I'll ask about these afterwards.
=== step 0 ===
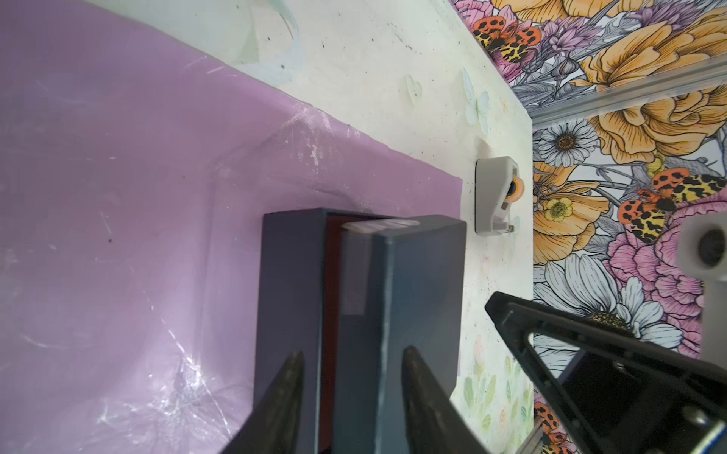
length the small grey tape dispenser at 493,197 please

11 centimeters

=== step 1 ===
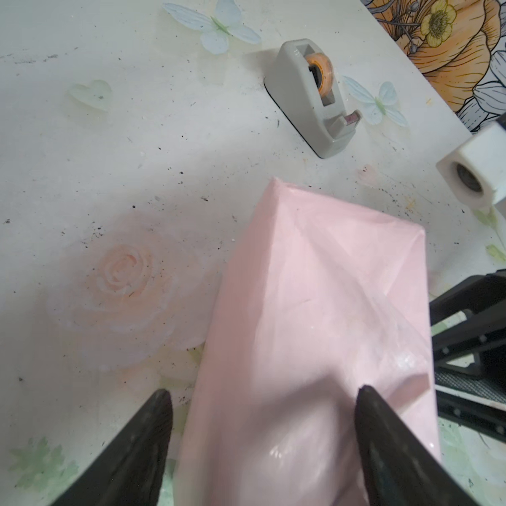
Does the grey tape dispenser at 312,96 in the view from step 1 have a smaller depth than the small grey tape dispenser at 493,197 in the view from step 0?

yep

